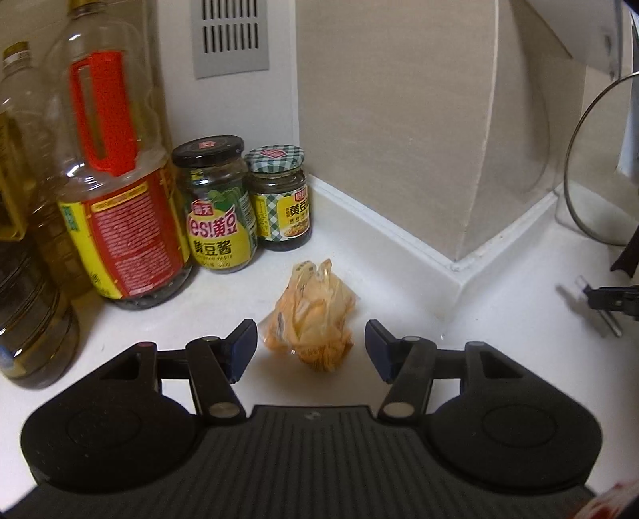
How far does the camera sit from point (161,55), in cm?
21 cm.
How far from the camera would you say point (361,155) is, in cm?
Somewhere near 26 cm.
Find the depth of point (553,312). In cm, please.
Point (553,312) sits about 23 cm away.
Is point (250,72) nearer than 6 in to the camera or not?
No.
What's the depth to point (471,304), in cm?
Its depth is about 23 cm.
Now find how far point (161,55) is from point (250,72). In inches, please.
approx 4 in
